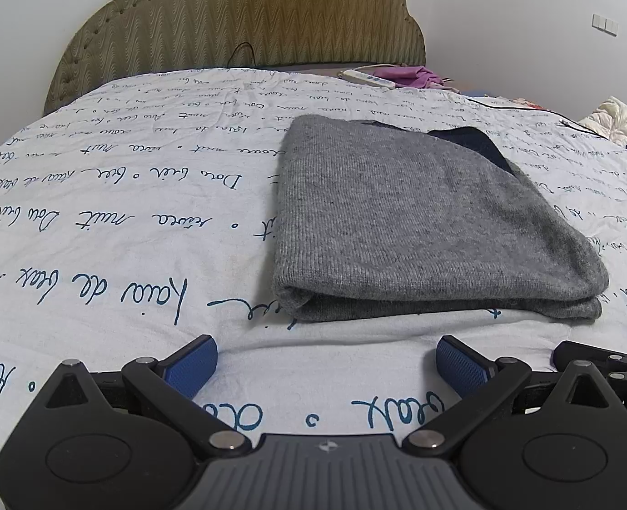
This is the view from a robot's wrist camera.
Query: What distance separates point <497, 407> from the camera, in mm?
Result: 68 millimeters
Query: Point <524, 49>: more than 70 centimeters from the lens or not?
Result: Yes
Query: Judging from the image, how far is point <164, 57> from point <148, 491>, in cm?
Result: 108.7 centimeters
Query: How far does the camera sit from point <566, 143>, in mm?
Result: 525 millimeters
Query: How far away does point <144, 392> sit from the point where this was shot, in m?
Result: 0.075 meters
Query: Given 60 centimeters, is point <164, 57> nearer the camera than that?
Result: No
